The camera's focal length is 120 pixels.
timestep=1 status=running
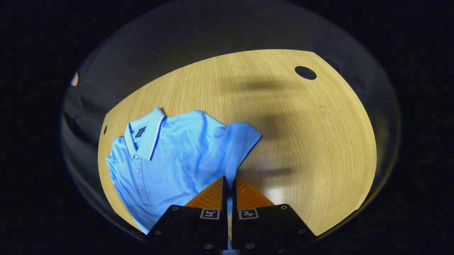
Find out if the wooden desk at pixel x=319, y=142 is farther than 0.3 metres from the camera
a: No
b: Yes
a
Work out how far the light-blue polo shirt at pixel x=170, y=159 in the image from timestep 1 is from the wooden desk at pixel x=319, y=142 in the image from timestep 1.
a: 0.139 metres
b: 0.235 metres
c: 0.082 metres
b
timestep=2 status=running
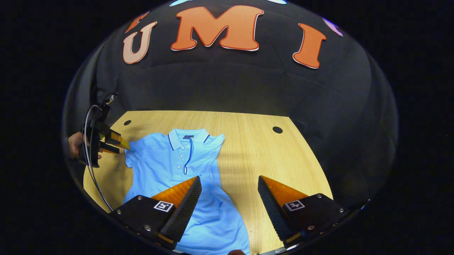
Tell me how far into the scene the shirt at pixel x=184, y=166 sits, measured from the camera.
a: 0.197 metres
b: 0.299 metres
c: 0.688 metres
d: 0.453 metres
b
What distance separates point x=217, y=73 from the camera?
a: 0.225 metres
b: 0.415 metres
b
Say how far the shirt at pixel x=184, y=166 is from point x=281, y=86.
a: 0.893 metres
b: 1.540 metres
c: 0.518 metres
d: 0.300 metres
c
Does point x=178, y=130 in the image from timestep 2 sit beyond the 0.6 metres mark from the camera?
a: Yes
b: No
b
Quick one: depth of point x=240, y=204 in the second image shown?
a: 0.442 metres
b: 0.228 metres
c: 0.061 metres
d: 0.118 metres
b
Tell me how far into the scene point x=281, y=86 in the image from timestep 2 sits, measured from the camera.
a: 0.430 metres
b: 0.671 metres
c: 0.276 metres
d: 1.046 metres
a
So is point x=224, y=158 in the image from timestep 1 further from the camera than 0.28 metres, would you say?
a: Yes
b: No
b
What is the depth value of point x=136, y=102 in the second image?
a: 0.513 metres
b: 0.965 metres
a
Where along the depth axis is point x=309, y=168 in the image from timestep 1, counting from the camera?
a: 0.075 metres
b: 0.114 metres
b
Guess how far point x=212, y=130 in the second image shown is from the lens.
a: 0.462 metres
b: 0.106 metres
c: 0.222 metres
a
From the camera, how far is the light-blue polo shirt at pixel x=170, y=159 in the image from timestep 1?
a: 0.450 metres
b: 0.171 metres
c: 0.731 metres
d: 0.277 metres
b
